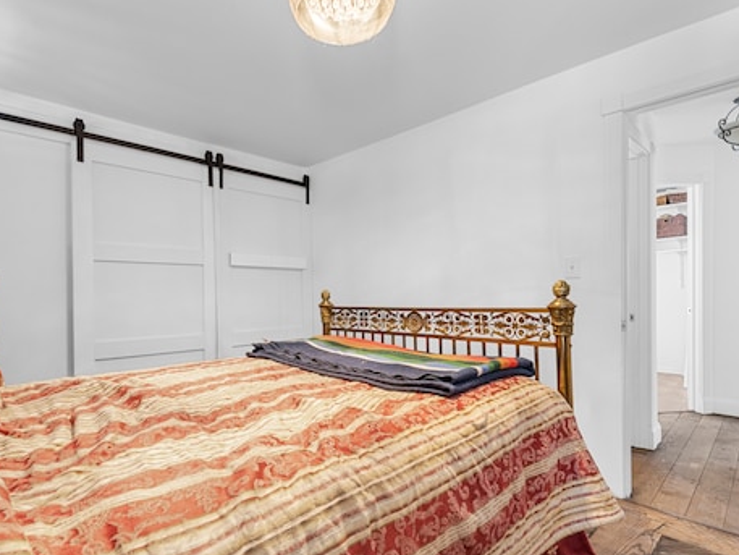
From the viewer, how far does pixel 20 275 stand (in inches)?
97.0

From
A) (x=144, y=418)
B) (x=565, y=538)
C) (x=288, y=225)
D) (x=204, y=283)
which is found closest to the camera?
(x=144, y=418)

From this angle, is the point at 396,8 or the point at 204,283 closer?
the point at 396,8

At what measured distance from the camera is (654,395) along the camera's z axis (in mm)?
3128

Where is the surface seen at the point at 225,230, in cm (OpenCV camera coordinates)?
(-120, -38, 350)

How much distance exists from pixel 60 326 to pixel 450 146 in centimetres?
285

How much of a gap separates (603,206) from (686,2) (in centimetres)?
91

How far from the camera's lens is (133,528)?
22.5 inches

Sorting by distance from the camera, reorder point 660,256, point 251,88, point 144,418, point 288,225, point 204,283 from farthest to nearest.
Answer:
1. point 660,256
2. point 288,225
3. point 204,283
4. point 251,88
5. point 144,418

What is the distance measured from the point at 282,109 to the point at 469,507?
2.65 metres

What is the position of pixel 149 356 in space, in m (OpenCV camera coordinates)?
(-1.61, 0.58, 2.99)

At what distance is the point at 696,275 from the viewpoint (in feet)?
13.4

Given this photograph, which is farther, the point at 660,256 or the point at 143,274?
the point at 660,256

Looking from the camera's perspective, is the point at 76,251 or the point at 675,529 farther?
the point at 76,251

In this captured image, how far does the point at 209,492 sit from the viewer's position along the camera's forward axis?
26.9 inches

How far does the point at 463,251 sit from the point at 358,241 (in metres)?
1.03

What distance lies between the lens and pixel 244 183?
3664 millimetres

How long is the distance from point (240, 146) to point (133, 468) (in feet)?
10.5

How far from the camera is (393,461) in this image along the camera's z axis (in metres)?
0.94

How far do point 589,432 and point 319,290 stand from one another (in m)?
2.46

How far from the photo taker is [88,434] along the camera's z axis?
0.96m

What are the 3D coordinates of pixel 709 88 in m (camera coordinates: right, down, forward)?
(1.57, -0.87, 2.18)

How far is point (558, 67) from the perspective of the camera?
256 centimetres
